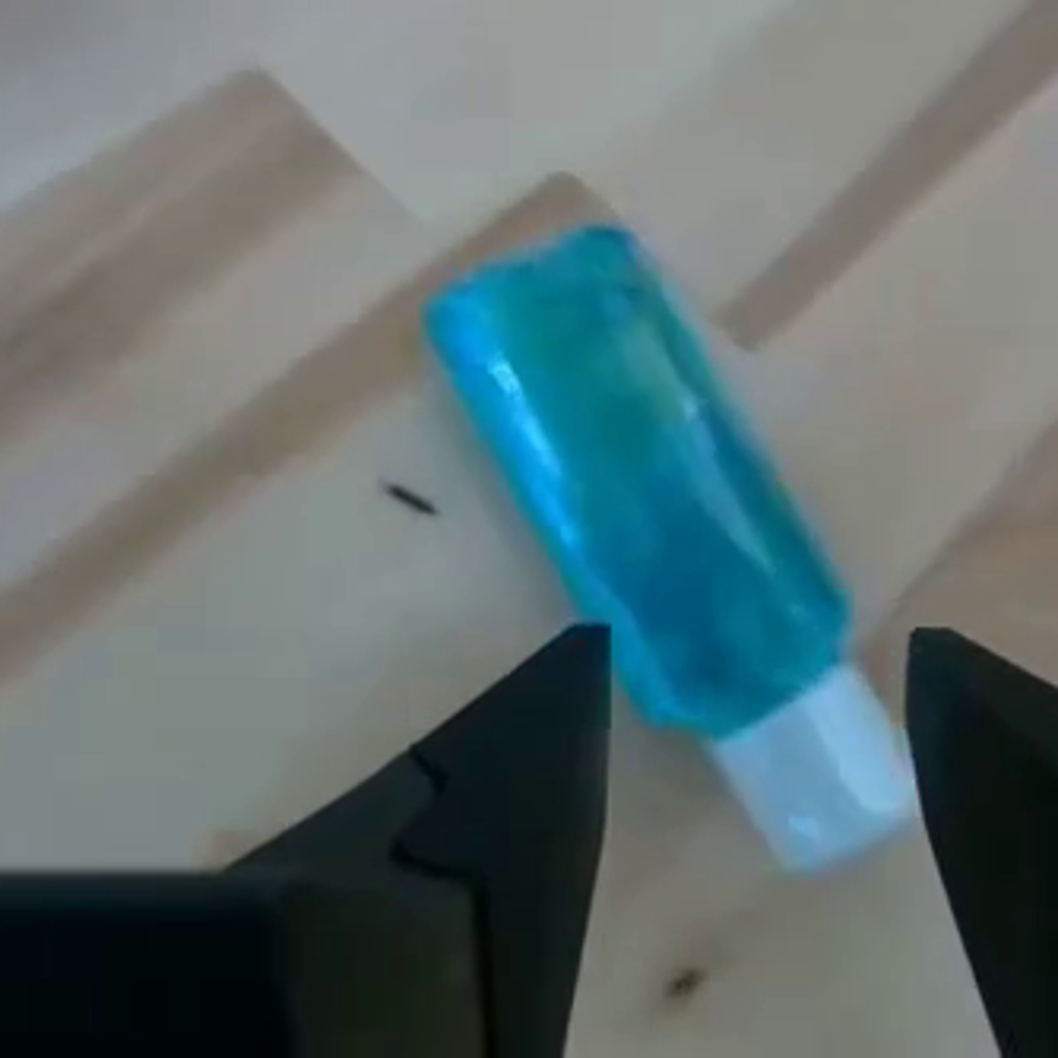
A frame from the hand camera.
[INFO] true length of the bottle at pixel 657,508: 0.09 m
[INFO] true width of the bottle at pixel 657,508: 0.03 m
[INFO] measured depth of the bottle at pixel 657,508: 0.14 m
